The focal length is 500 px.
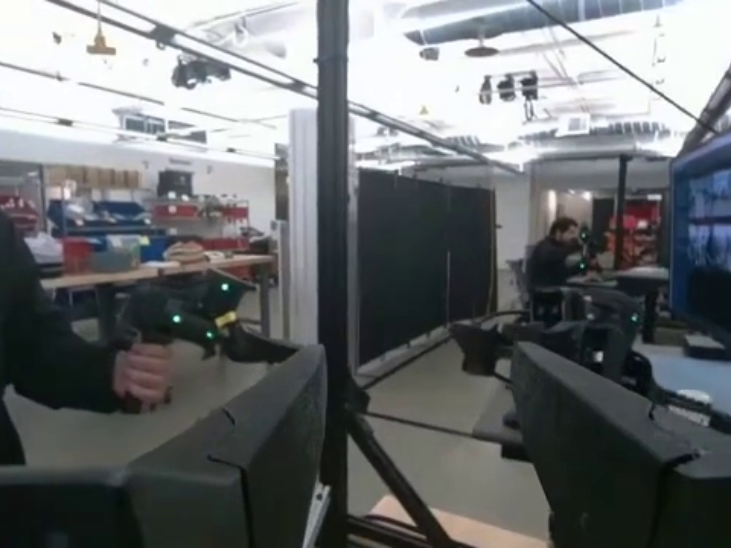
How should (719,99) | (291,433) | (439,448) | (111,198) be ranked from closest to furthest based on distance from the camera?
(291,433) < (439,448) < (719,99) < (111,198)

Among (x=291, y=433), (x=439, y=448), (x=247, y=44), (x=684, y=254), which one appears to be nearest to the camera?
(x=291, y=433)

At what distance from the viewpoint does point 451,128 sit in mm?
4846

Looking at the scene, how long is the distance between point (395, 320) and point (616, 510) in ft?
14.585

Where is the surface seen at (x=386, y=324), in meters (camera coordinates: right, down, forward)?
(0.184, 0.453, 4.404)

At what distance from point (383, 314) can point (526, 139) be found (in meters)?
2.195

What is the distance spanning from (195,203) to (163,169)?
1.612 feet

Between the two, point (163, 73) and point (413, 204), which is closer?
point (413, 204)

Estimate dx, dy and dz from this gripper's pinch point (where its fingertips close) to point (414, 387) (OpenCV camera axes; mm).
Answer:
(376, 869, 3756)

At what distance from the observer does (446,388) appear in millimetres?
3823

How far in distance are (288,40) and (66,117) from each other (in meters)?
2.219

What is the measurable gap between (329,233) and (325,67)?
223 mm

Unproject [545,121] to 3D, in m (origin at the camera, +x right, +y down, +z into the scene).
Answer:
(1.710, -1.451, 4.648)

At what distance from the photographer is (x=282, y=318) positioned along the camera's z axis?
4.575 meters

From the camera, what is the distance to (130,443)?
9.448 ft

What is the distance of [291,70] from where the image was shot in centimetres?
385.7

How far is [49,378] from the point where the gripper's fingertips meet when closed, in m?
0.792

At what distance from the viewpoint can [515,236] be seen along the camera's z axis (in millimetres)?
4989

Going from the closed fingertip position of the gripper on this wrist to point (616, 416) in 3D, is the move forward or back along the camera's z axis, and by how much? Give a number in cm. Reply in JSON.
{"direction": "back", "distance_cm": 3.8}

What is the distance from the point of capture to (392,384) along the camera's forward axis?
3.905m

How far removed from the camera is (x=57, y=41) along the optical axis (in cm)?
392.8

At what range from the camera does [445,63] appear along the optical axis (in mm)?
4613

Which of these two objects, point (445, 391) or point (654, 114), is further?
point (654, 114)

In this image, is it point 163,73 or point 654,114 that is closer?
point 654,114

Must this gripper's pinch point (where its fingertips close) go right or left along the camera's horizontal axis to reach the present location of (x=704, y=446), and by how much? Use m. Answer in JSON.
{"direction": "right", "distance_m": 0.030}

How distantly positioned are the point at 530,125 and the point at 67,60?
416.4 centimetres

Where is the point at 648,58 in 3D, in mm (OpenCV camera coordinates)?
(2234, -1705, 3849)
